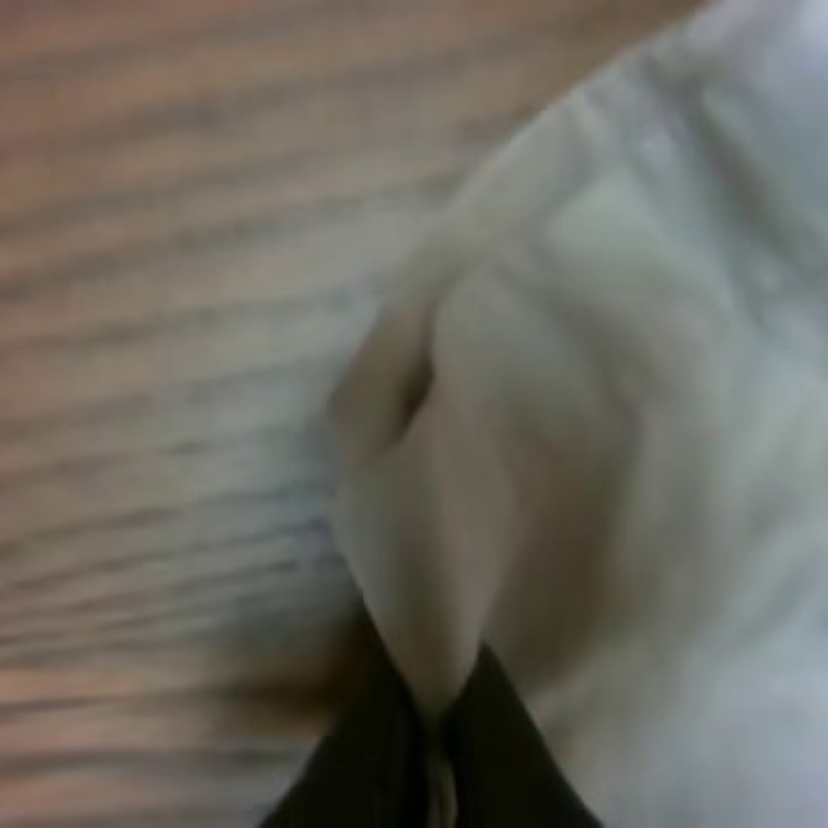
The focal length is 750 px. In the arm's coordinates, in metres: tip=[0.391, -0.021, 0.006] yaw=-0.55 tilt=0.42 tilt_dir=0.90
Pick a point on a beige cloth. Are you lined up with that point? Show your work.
Beige cloth: pixel (755, 394)
Spot straight below the gripper: (425, 656)
Error right in the image ≈ 0.045 m
Error up in the image ≈ 0.037 m
Image right, in the arm's axes = (cos(yaw), sin(yaw)) = (cos(-0.55), sin(-0.55)) = (0.853, -0.523)
Image up, in the arm's axes = (-sin(yaw), cos(yaw)) = (0.523, 0.853)
Move = error right * image right + error up * image up = 0.045 * (0.853, -0.523) + 0.037 * (0.523, 0.853) = (0.058, 0.008) m
New position = tip + move = (0.391, -0.021) + (0.058, 0.008) = (0.449, -0.013) m
Distance to move = sqrt(0.058^2 + 0.008^2) = 0.059 m
Lined up (within 0.02 m)? 0.059 >= 0.02, so no
